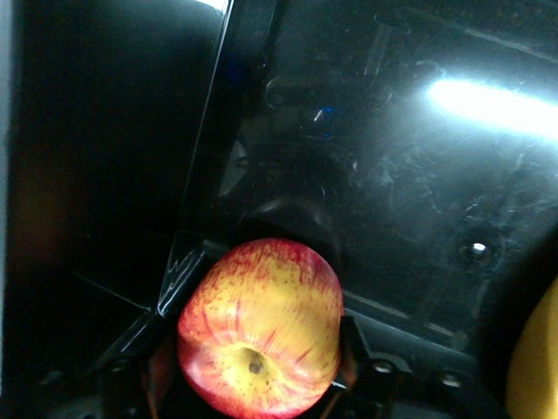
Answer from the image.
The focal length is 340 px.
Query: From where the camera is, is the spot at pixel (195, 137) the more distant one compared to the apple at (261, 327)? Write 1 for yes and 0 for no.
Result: 1
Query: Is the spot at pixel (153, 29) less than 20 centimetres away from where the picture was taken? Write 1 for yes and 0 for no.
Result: 1
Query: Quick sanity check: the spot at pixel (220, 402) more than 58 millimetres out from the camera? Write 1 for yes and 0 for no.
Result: 1
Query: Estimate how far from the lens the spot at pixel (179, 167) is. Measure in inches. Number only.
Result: 6.3
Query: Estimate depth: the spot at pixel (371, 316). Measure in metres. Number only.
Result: 0.185
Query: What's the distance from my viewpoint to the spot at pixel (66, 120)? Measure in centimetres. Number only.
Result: 8.5
